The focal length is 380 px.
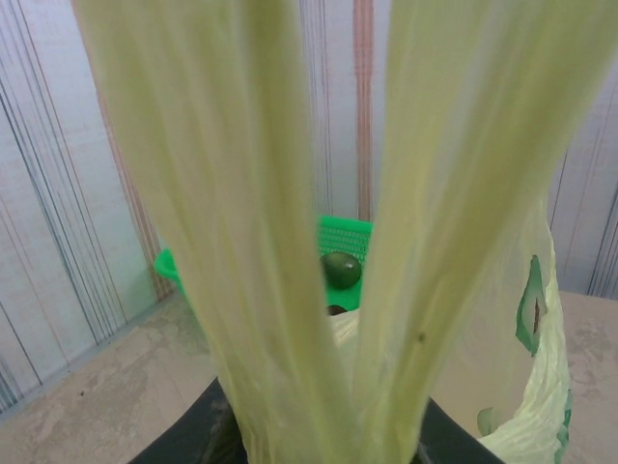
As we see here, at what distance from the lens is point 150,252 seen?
65.3cm

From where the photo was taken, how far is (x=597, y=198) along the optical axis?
0.58 m

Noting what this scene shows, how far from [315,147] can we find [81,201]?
43.6cm

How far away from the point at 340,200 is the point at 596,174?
43.5cm

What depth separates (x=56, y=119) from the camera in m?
0.49

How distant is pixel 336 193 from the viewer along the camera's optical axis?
794 millimetres

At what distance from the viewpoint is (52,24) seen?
0.47 meters

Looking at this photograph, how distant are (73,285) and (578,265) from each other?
80.1 centimetres

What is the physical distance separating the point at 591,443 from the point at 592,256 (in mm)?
351

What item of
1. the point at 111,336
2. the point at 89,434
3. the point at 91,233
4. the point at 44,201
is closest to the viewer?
the point at 89,434

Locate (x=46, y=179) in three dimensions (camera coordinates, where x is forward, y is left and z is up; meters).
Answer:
(0.492, 0.341, 0.066)

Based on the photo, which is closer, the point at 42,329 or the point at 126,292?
the point at 42,329

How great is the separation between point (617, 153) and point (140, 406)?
2.425 feet

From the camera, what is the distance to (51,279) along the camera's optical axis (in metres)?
0.51

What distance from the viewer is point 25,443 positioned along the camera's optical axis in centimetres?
41.2

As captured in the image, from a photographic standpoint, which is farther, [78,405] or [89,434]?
[78,405]

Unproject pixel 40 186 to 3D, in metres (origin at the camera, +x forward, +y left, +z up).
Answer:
(0.486, 0.346, 0.057)

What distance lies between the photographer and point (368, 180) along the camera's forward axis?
75.0 cm

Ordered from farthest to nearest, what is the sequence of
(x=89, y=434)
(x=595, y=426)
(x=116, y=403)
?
(x=116, y=403) > (x=89, y=434) > (x=595, y=426)

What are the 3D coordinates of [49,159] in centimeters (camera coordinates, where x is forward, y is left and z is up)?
(49.2, 33.7, 9.3)

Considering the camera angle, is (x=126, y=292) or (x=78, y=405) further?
(x=126, y=292)

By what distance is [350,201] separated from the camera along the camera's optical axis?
30.97 inches

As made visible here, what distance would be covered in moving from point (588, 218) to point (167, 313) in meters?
0.70
